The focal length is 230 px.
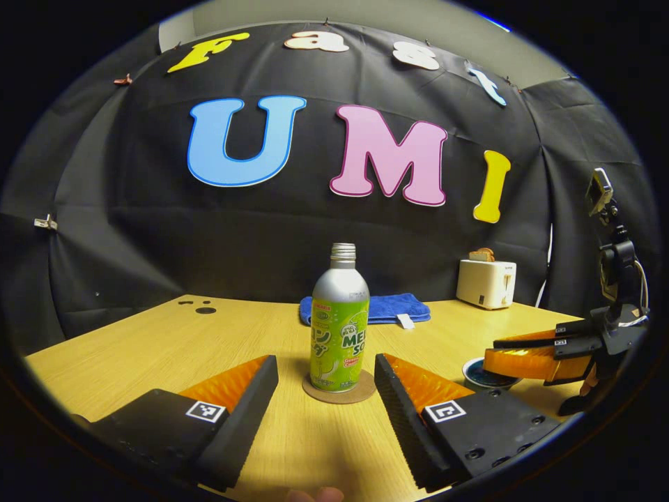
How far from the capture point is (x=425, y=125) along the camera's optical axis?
523 millimetres

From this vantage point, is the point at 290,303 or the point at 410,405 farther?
the point at 290,303

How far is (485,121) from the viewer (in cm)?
56.5

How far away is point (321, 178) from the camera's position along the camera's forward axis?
51.5cm

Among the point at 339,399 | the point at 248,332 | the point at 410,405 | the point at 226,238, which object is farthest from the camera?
the point at 226,238

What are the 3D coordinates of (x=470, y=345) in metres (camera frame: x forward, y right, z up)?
(0.321, 0.254, -0.195)

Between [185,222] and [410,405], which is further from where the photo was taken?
[185,222]

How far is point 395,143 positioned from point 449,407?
0.615 metres

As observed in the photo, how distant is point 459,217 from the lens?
0.612 metres

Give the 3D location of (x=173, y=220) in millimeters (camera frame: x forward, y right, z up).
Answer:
(474, -425, 94)

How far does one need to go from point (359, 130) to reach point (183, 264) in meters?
0.620

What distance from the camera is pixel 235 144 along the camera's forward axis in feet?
1.489

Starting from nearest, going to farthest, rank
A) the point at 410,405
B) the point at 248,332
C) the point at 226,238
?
the point at 410,405 < the point at 248,332 < the point at 226,238

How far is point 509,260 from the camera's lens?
0.658 metres

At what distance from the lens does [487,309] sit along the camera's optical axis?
0.536 metres

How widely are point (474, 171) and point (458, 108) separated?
11.05 inches

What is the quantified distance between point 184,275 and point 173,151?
39.5 centimetres

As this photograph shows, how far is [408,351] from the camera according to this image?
1.063ft

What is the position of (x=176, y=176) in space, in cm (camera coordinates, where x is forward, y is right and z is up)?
(44.7, -41.0, 22.5)

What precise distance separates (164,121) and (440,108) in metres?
0.871

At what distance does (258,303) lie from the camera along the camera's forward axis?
55.8 cm

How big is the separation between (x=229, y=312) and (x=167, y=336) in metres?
0.183
